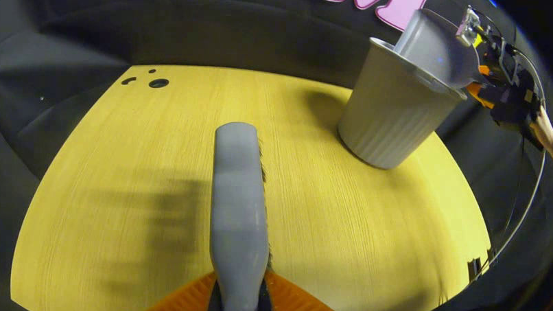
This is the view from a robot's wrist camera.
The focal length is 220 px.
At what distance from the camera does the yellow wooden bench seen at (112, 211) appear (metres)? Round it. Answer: 0.24 meters
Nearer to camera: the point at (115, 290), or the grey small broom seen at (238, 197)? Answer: The grey small broom seen at (238, 197)
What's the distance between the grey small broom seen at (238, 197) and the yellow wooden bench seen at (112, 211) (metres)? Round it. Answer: 0.24 meters
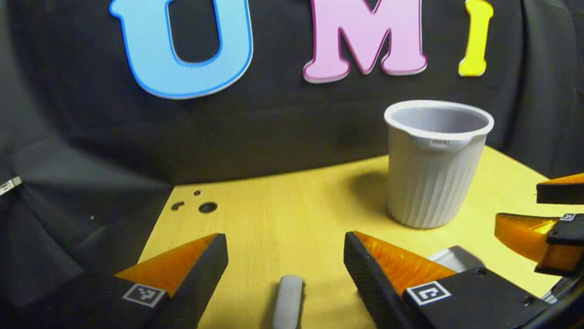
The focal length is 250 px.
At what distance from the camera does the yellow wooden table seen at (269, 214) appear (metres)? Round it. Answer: 0.60 meters
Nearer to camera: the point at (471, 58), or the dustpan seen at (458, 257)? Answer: The dustpan seen at (458, 257)
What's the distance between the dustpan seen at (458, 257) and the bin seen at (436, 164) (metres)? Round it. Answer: 0.22 meters
